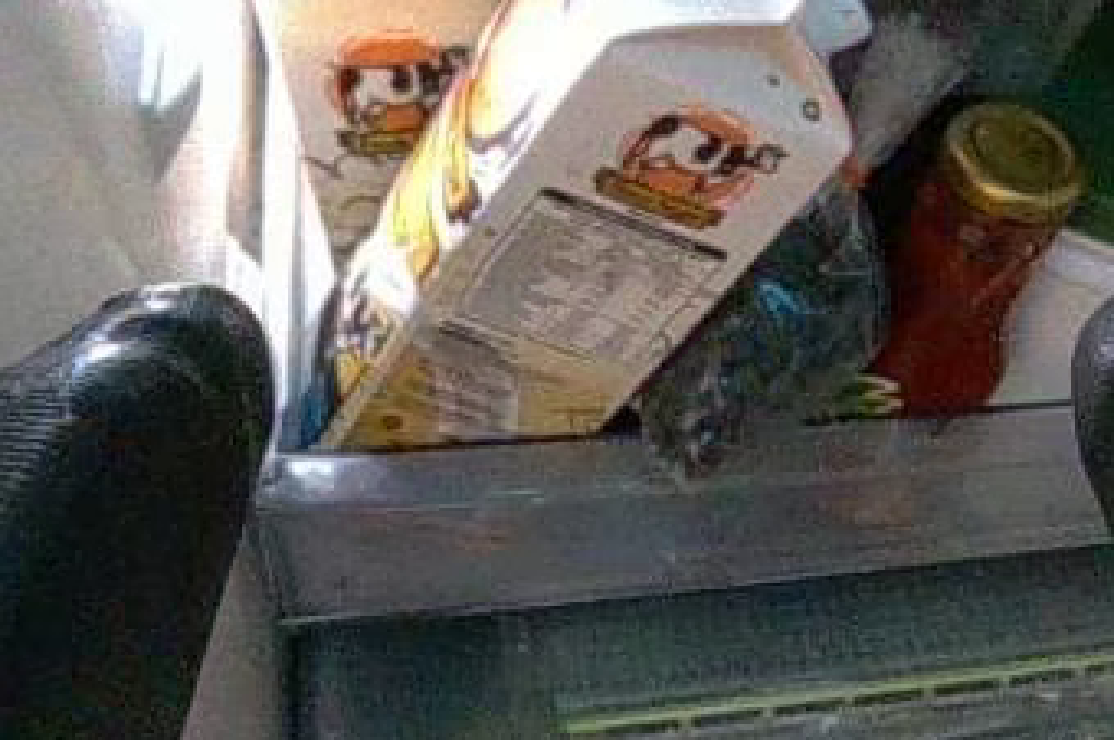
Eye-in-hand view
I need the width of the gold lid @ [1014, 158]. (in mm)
37 millimetres
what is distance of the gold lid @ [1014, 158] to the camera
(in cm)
34.9 centimetres
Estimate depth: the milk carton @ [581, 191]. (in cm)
31.1 centimetres
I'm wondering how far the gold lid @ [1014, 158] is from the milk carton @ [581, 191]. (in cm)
11.9 centimetres
